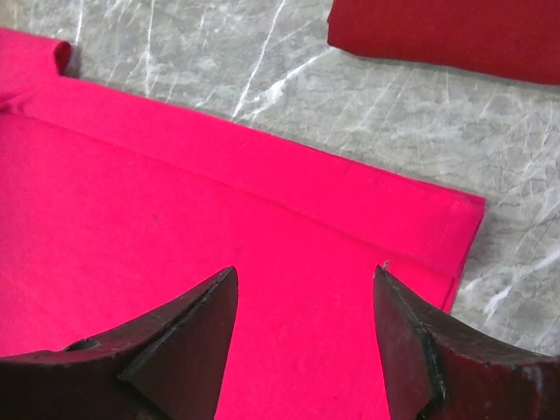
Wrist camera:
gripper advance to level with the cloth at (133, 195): 0.165 metres.
